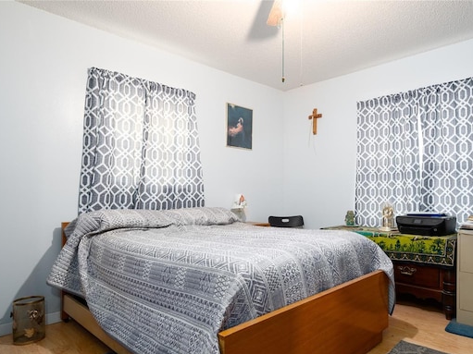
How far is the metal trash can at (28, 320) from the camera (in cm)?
233.8
